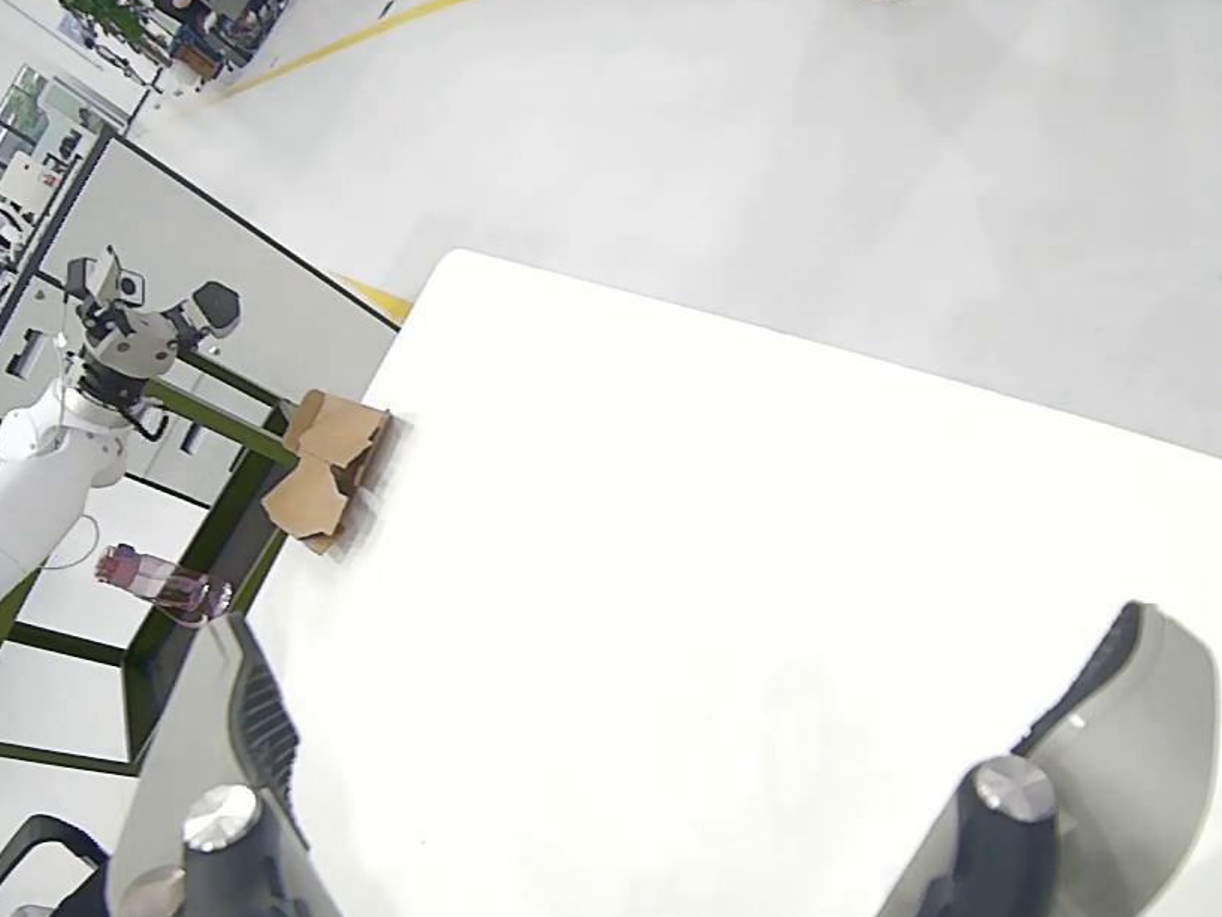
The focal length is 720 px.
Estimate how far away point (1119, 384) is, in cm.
89.2
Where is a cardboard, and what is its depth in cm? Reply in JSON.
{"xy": [336, 436], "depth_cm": 69.1}
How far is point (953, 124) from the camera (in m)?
1.201
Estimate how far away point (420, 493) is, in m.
0.625
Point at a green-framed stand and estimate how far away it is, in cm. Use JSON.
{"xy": [236, 545], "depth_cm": 130.3}
